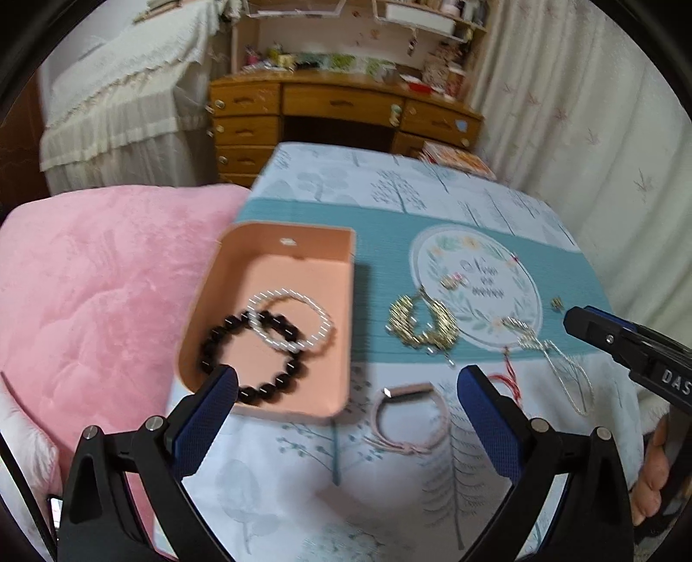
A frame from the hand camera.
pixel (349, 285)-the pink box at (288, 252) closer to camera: Pixel (349, 285).
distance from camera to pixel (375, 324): 25.7 cm.
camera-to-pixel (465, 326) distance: 26.8 cm.
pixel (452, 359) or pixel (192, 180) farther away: Pixel (192, 180).
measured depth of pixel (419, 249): 33.1 cm.
